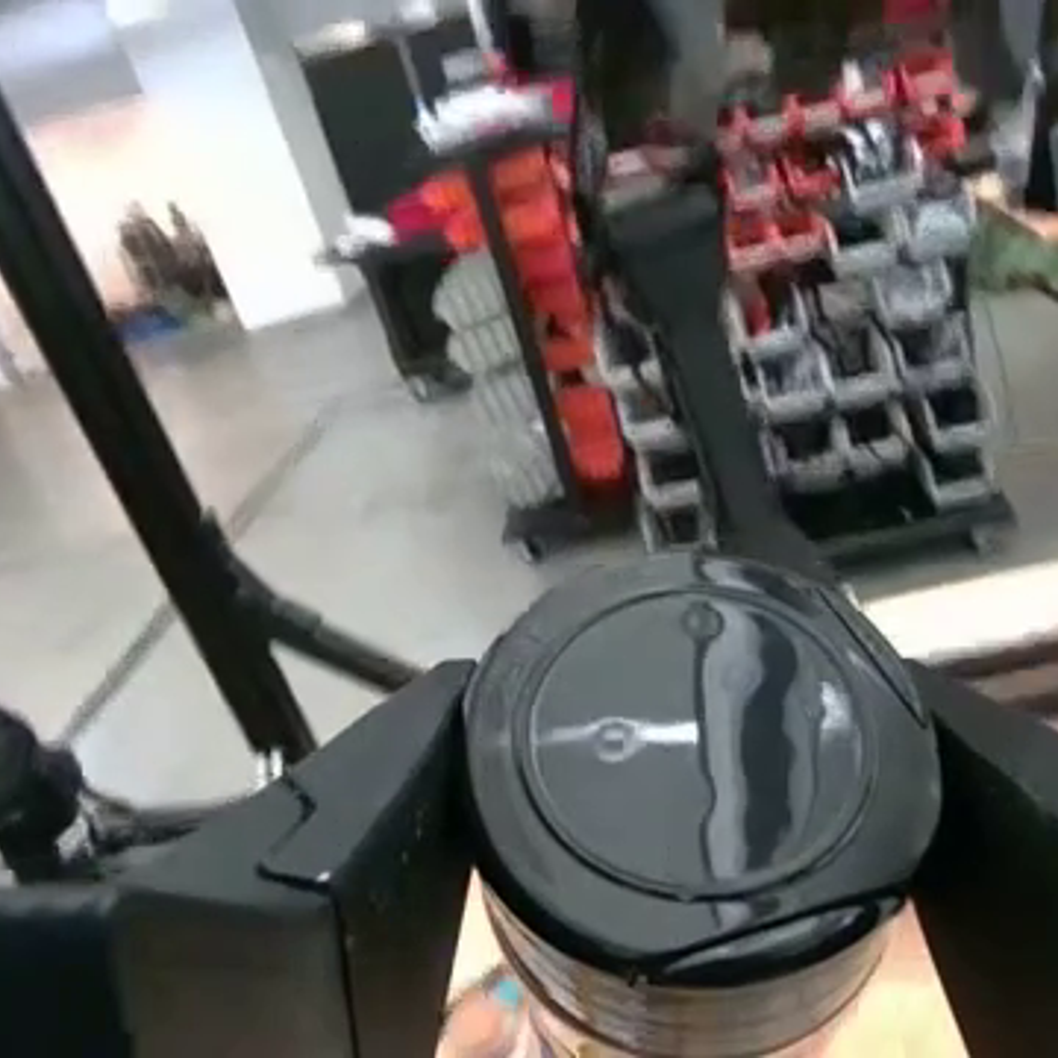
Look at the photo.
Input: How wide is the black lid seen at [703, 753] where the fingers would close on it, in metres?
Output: 0.042 metres
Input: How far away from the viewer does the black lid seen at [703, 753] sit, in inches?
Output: 3.3 inches
